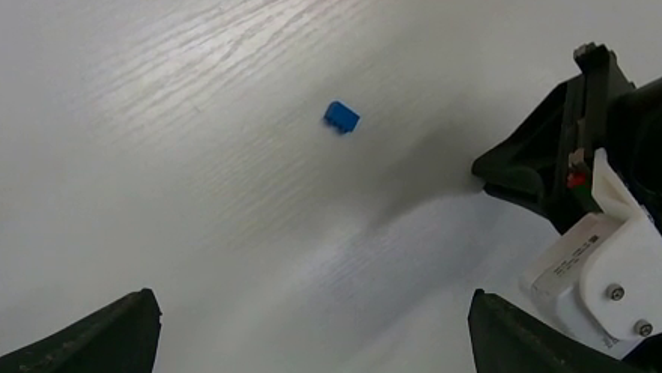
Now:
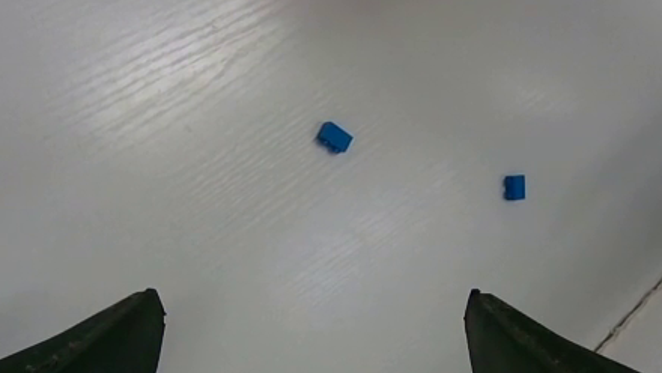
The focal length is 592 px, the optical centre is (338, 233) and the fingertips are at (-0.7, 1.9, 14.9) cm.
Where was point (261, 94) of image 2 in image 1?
[268, 74]
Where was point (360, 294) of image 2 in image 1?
[369, 273]
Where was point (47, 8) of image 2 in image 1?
out of view
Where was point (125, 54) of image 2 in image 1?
[134, 37]
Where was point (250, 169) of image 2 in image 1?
[258, 148]
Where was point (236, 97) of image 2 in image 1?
[244, 77]
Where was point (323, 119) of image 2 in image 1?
[330, 98]
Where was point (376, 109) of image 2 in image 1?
[384, 87]
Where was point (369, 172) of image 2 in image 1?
[376, 150]
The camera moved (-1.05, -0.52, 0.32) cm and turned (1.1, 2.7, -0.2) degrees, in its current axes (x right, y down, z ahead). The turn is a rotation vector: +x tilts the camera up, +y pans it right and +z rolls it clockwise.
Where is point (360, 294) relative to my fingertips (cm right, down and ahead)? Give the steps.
In image 1: (369, 273)
Lens distortion: small
Without the rotation = (369, 273) rotated by (-1.1, -2.7, 0.2) degrees = (341, 284)
Shift in x = 341 - 360 = -19 px
Pixels from centre = 341 - 338 = 3 px
Depth = (focal length * move right - pixels from centre * move ahead) / shift = (592 * (-1.05) - 3 * 0.32) / (-19) = (-621.6 - 0.96) / (-19) = -622.56 / (-19) = 32.8 cm
Right of the camera = (x - centre x) * depth / focal length = (360 - 338) * 32.8 / 592 = 1.2 cm
Down from the camera = (y - centre y) * depth / focal length = (294 - 233) * 32.8 / 592 = 3.4 cm
From the fingertips = (right, down, depth) - fingertips = (1.2, 3.4, 32.8) - (-0.7, 1.9, 14.9) = (1.9, 1.5, 17.9) cm
Between the fingers? no
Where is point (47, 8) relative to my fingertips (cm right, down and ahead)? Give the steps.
In image 1: out of view, so can't triangulate
Depth ≈ 24.8 cm
Right of the camera ≈ -12.3 cm
Down from the camera ≈ -9.6 cm
From the fingertips = (right, down, depth) - fingertips = (-12.3, -9.6, 24.8) - (-0.7, 1.9, 14.9) = (-11.6, -11.5, 9.9) cm
Between the fingers? no
